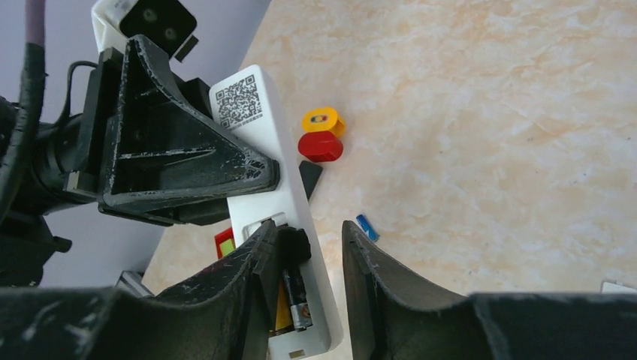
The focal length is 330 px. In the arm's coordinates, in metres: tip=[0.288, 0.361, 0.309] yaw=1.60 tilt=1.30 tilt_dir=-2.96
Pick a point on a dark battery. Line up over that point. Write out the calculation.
Dark battery: at (293, 279)
Going straight down, the gripper lands at: (310, 226)
Error right in the image ~ -0.006 m
Error up in the image ~ -0.024 m
Image right, in the arm's axes = (cos(yaw), sin(yaw)) = (cos(1.60), sin(1.60)) = (-0.029, 1.000)
Image up, in the arm's axes = (-sin(yaw), cos(yaw)) = (-1.000, -0.029)
Move = error right * image right + error up * image up = -0.006 * (-0.029, 1.000) + (-0.024) * (-1.000, -0.029) = (0.024, -0.005) m
New position = tip + move = (0.288, 0.361) + (0.024, -0.005) = (0.312, 0.356) m
Length of the move = sqrt(0.024**2 + (-0.005)**2) = 0.025 m
Lined up to begin with (within 0.02 m)? 0.025 >= 0.02, so no
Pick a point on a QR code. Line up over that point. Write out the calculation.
QR code: at (237, 97)
Going straight down, the gripper lands at: (310, 226)
Error right in the image ~ -0.035 m
Error up in the image ~ 0.071 m
Image right, in the arm's axes = (cos(yaw), sin(yaw)) = (cos(1.60), sin(1.60)) = (-0.029, 1.000)
Image up, in the arm's axes = (-sin(yaw), cos(yaw)) = (-1.000, -0.029)
Move = error right * image right + error up * image up = -0.035 * (-0.029, 1.000) + 0.071 * (-1.000, -0.029) = (-0.070, -0.037) m
New position = tip + move = (0.288, 0.361) + (-0.070, -0.037) = (0.218, 0.324) m
Length of the move = sqrt((-0.070)**2 + (-0.037)**2) = 0.079 m
Lined up to begin with (within 0.02 m)? 0.079 >= 0.02, so no
